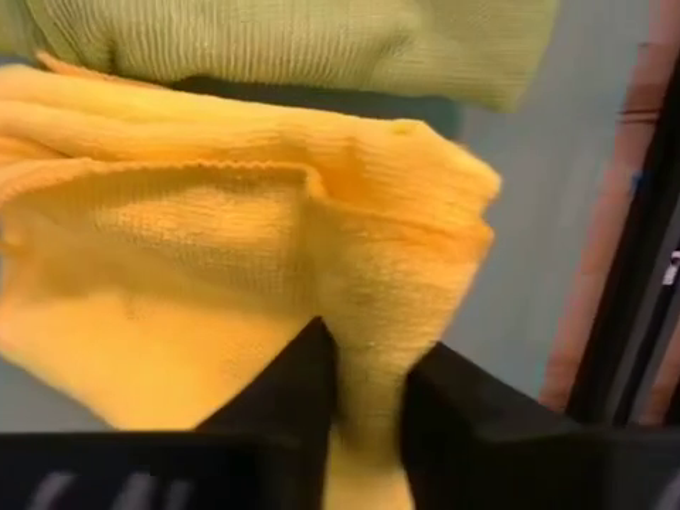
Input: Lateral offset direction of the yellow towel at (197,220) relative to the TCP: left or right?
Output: Pretty sure it's left.
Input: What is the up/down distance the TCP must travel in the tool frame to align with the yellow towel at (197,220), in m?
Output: 0.027 meters up in the wrist view.
